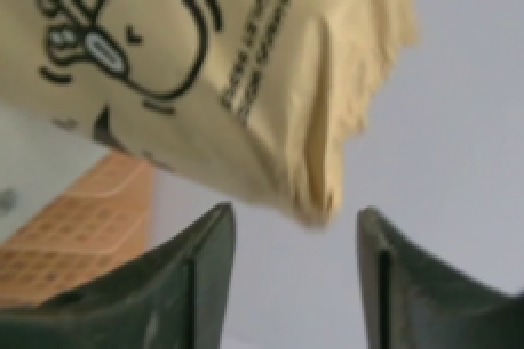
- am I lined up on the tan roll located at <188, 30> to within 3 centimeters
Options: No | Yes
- No
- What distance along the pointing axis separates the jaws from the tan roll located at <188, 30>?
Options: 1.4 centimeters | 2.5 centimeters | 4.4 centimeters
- 2.5 centimeters
